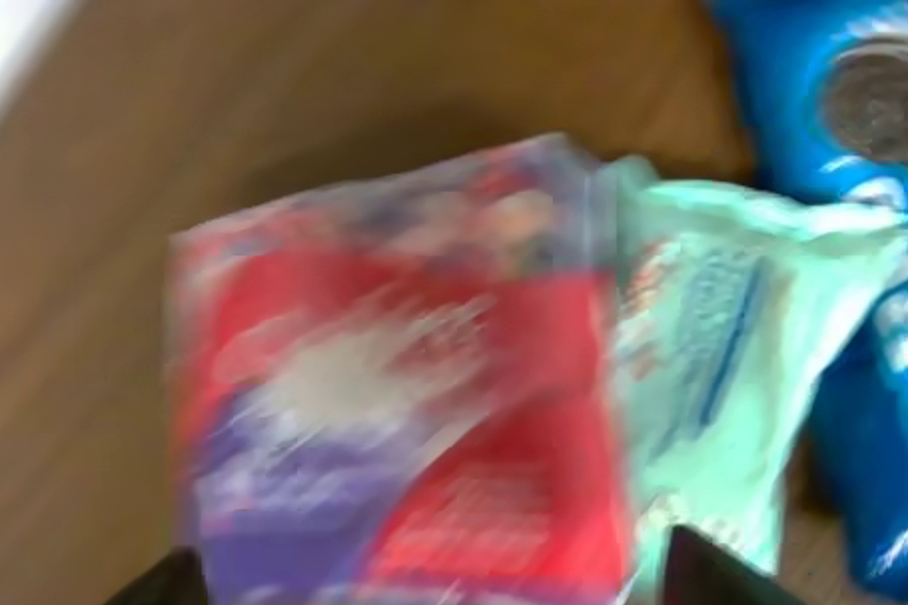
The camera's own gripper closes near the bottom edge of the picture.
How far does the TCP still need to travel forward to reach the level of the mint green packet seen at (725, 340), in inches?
Roughly 3.9in.
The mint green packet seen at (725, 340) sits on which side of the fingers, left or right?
Right.
